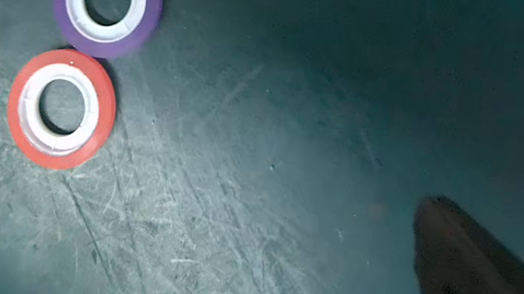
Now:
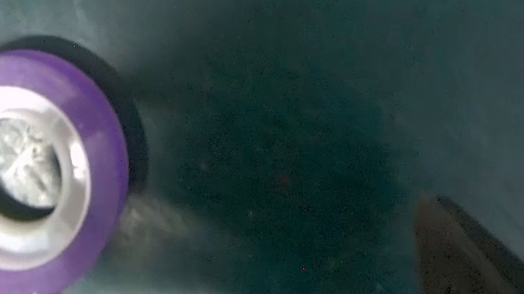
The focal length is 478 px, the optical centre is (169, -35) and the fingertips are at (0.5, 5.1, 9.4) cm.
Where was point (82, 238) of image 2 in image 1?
[130, 37]
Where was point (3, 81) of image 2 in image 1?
out of view
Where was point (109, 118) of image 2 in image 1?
out of view
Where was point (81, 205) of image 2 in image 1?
[134, 21]
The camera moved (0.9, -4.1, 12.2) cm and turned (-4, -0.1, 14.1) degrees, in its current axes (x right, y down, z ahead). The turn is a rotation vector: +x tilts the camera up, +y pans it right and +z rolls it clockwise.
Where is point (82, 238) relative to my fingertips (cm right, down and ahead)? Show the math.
Same point in image 1: (130, 37)
Lens distortion: small
Corrected for the turn = (130, 37) rotated by (4, 0.1, -14.1) degrees = (146, 11)
Shift in y = 11 - 238 = -227 px
Pixels from centre = 11 - (-35) = 46 px
Depth = (focal length * move down - pixels from centre * move ahead) / shift = (478 * (-4.1) - 46 * 12.2) / (-227) = (-1959.8 - 561.2) / (-227) = -2521 / (-227) = 11.1 cm
Right of the camera: about -2.0 cm
Down from the camera: about 5.9 cm
From the fingertips = (right, down, depth) - fingertips = (-2.0, 5.9, 11.1) - (0.5, 5.1, 9.4) = (-2.5, 0.8, 1.7) cm
Between the fingers? maybe
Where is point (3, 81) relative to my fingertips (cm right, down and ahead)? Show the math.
Same point in image 1: out of view, so can't triangulate
Estimated depth: about 11.0 cm
Right of the camera: about -3.8 cm
Down from the camera: about 2.5 cm
From the fingertips = (right, down, depth) - fingertips = (-3.8, 2.5, 11.0) - (0.5, 5.1, 9.4) = (-4.3, -2.6, 1.6) cm
Between the fingers? no
